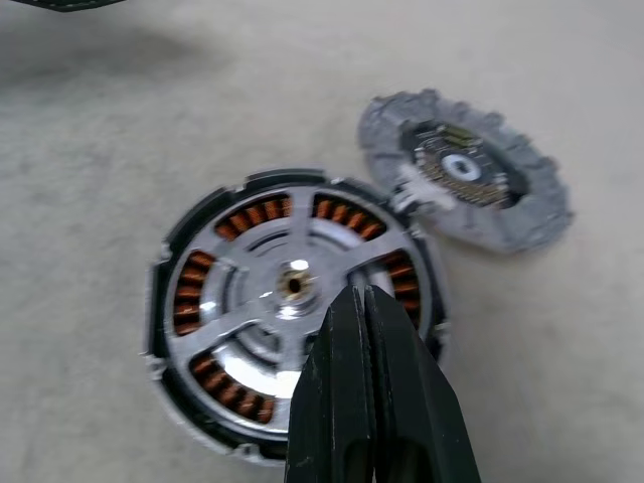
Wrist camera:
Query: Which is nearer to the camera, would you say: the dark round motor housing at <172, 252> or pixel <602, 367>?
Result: the dark round motor housing at <172, 252>
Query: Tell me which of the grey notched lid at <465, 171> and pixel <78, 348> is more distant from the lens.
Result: the grey notched lid at <465, 171>
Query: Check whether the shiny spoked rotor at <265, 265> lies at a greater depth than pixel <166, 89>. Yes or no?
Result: no
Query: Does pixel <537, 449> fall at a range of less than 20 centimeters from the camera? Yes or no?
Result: yes
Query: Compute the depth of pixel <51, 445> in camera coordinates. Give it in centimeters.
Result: 11.9 centimeters
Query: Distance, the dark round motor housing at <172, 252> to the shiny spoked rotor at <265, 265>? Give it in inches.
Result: 1.1 inches
